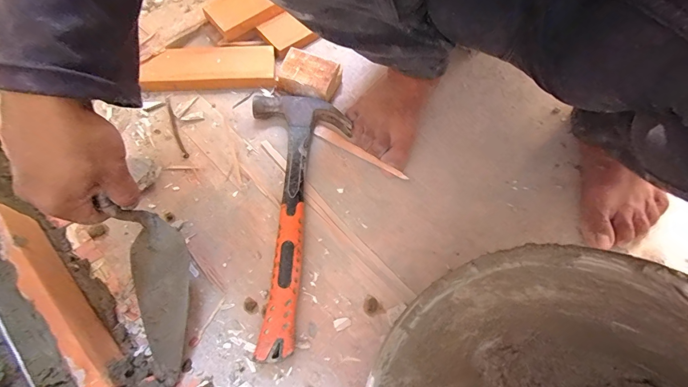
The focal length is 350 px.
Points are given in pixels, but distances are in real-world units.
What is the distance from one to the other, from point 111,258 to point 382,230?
0.998 feet

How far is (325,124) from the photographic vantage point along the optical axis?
45.7 centimetres

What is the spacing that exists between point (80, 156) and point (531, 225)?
0.451m

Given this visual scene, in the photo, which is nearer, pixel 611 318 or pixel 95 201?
pixel 611 318

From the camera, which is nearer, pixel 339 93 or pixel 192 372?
pixel 192 372

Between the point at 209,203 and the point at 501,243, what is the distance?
34.8cm

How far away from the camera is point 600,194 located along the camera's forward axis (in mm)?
393

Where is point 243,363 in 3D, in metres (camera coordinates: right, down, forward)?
(-0.101, 0.170, 0.346)

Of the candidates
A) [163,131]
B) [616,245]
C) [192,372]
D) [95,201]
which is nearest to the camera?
[95,201]

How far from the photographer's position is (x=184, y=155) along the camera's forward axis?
0.434 metres

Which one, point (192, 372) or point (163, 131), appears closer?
point (192, 372)

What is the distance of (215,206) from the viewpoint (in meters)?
0.411

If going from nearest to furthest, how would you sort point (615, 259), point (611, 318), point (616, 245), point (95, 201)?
point (615, 259), point (611, 318), point (95, 201), point (616, 245)

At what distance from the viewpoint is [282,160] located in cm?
43.6

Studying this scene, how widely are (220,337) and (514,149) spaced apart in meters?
0.418

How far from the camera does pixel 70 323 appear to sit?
0.314 m

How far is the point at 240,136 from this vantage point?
44.7cm

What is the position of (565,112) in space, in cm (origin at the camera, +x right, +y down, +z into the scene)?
(30.3, -11.0, 47.2)

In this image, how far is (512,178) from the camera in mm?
436

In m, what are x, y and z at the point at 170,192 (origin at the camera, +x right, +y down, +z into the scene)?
(-0.208, -0.002, 0.414)

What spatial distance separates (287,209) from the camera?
1.257ft

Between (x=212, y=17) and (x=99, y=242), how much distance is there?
320 mm

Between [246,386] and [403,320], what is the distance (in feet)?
0.577
